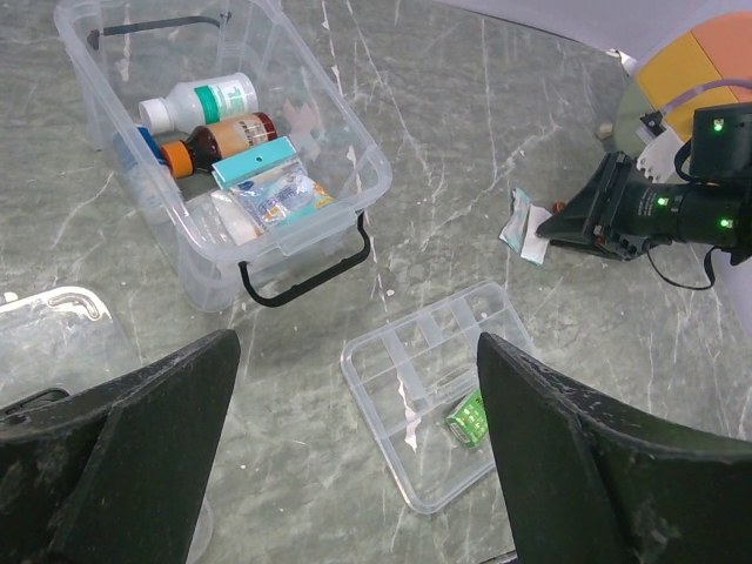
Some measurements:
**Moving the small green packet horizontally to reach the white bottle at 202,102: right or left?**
left

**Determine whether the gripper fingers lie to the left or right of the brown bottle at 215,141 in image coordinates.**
right

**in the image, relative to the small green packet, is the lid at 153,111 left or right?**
left

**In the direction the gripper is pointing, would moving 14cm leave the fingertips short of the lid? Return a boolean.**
true

